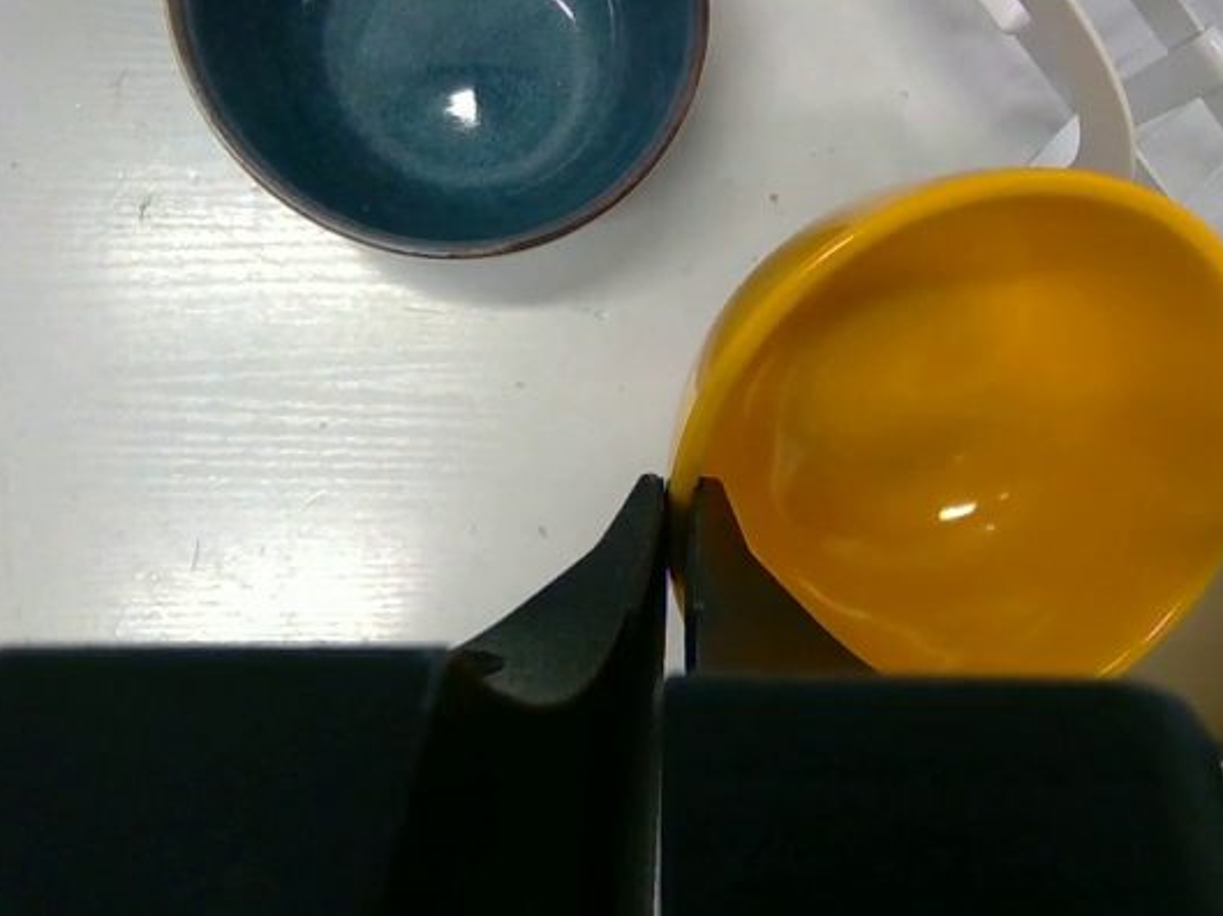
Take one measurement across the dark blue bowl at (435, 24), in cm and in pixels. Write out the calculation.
Actual size ~ 13.6 cm
Edges: (174, 41), (706, 41)
Apparent size = 706 - 174 = 532 px
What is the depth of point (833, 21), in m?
0.33
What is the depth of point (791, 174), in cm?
32.6
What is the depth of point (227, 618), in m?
0.29
